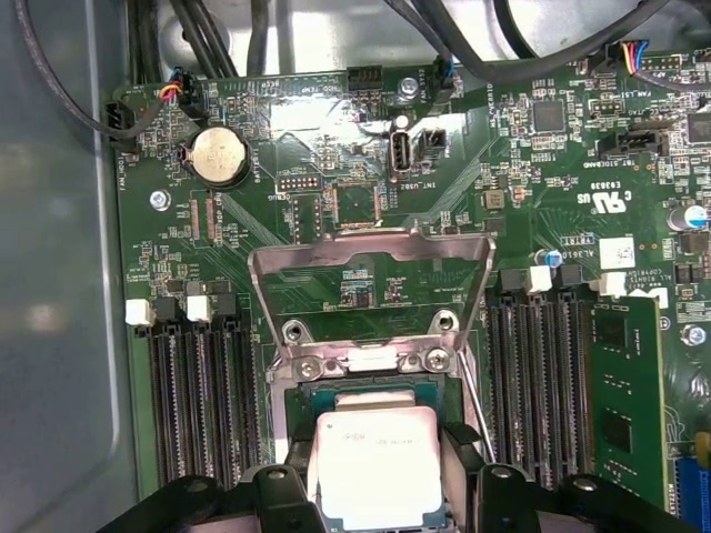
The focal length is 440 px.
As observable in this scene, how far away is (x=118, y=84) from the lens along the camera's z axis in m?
0.17

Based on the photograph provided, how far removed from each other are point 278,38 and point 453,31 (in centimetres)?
8.2

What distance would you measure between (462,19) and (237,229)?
0.12m

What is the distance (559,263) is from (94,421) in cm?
16.7

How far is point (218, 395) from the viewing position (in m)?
0.16

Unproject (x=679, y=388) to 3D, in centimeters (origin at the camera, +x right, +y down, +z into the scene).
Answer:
(12.2, 4.4, 16.3)

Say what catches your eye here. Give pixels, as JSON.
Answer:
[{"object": "cpu cover", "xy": [372, 237]}]

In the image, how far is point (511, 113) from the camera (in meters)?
0.16

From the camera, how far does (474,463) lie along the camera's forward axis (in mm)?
118

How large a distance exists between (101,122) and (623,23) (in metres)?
0.19

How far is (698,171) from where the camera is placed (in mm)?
164

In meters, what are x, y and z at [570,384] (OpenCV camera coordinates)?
(0.079, 0.041, 0.159)

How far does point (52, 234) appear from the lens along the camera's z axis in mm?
131

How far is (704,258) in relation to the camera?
16.3cm

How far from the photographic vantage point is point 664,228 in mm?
164
